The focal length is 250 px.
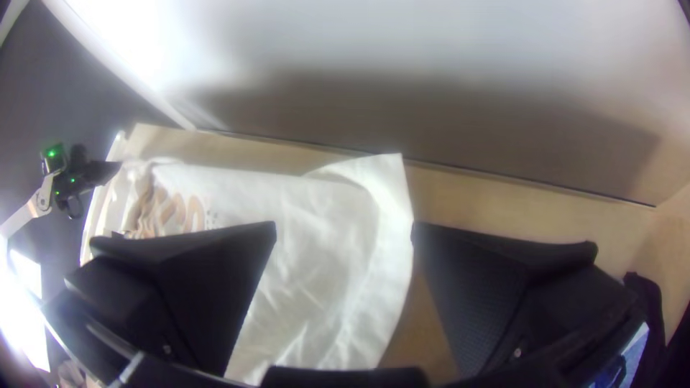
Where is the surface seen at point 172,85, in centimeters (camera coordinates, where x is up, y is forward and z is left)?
(28.5, 69.0, 62.0)

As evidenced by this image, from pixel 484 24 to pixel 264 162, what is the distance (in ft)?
0.83

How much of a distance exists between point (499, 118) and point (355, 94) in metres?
0.24

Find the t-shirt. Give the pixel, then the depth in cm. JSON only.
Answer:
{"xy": [324, 266], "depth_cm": 15.0}

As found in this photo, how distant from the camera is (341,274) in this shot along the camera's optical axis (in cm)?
14.4

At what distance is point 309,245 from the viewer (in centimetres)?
16.1

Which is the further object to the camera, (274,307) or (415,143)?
(415,143)

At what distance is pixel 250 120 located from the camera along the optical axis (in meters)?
0.70

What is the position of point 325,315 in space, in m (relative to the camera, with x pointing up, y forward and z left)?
(-0.095, 0.135, 0.012)

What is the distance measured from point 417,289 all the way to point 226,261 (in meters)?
0.10

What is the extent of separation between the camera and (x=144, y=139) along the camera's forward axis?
42.7 centimetres

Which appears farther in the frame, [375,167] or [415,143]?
[415,143]

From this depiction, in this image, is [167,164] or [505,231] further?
[167,164]

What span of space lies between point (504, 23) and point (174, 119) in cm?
147.1

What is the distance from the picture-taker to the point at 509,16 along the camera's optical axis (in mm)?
166

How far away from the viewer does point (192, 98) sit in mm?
731

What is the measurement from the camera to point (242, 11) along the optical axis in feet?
0.93

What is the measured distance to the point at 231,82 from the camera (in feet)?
1.69
